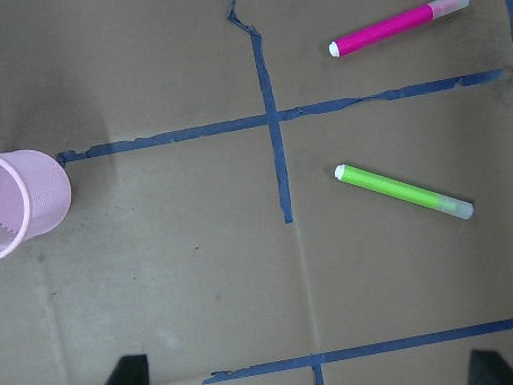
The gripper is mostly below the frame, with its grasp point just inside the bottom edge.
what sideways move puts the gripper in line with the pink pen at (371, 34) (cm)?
right 8.2
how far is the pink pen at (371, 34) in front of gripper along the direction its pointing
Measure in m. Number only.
0.332
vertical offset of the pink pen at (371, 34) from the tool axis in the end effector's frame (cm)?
up 15.7
